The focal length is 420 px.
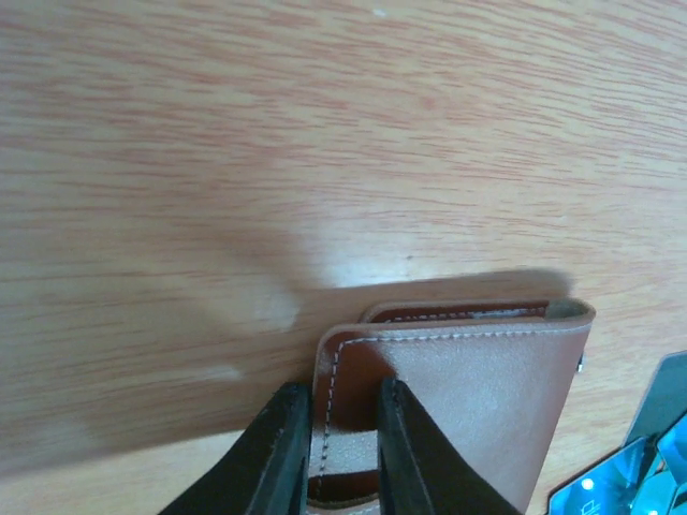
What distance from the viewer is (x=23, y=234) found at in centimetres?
6.3

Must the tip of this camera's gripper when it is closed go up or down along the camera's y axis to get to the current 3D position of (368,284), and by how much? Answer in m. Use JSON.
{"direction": "up", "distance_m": 0.027}

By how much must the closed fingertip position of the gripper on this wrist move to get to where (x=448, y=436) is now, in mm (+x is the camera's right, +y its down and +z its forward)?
(27, 13, 11)

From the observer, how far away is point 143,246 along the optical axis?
0.232 feet

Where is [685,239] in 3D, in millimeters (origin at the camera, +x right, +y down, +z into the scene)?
(114, -5, 138)

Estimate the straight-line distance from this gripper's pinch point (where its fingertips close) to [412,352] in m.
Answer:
0.02

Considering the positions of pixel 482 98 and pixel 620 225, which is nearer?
pixel 482 98

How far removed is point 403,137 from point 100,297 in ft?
0.20

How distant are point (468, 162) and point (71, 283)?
80 millimetres

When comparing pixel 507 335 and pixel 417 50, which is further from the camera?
pixel 507 335

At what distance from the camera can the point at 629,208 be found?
0.12 metres

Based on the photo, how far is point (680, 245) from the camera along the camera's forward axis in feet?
0.45

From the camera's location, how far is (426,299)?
0.332ft

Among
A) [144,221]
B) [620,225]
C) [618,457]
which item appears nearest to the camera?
[144,221]

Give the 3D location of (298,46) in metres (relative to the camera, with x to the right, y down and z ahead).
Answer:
(-0.007, -0.034, 0.069)

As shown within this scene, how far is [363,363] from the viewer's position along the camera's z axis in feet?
0.29

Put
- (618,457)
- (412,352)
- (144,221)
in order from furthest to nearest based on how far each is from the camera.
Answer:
1. (618,457)
2. (412,352)
3. (144,221)

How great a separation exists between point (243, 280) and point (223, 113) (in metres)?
0.03

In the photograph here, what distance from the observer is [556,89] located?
9.3 centimetres

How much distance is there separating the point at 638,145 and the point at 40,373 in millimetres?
146

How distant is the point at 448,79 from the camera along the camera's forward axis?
8.2 cm

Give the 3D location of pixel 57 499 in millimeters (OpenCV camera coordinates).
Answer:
(-55, 48, 82)

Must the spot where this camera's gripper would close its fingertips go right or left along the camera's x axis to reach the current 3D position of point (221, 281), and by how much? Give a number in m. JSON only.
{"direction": "left", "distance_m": 0.023}

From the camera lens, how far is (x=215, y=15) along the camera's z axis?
6.3 cm

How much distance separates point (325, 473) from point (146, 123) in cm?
8.1
